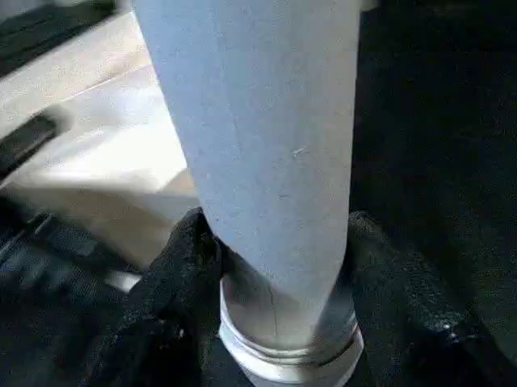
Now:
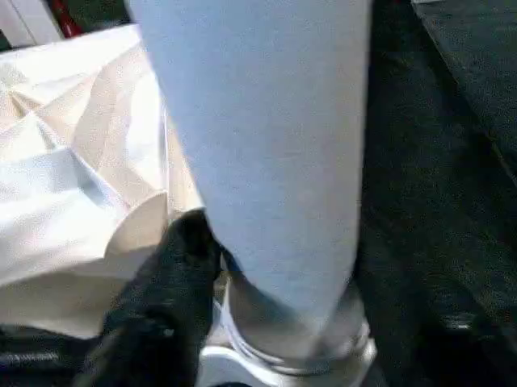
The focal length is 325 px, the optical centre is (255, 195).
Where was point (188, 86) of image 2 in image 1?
moved
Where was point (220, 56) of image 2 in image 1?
moved
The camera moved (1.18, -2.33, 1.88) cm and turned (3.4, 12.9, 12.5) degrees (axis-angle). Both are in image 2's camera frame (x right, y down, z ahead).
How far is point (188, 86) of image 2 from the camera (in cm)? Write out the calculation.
Same point in image 1: it moved, so can't triangulate
Estimated depth ~ 6.1 cm
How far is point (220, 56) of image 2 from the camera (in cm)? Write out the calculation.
Same point in image 1: it moved, so can't triangulate
Estimated depth ~ 5.6 cm
